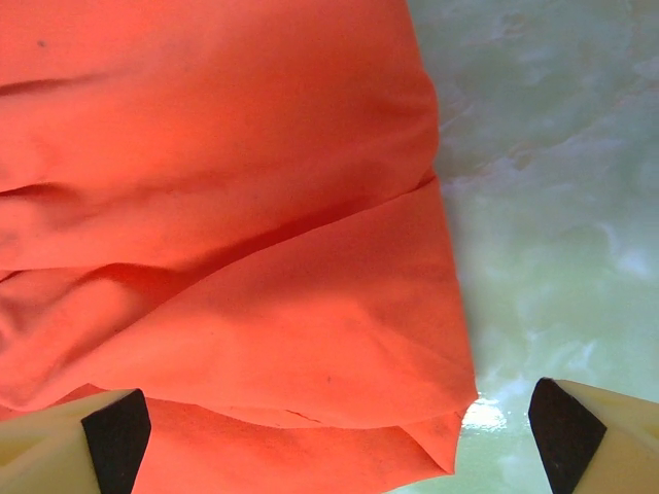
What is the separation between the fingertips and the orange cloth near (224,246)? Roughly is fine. 9cm.
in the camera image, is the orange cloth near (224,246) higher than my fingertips Yes.
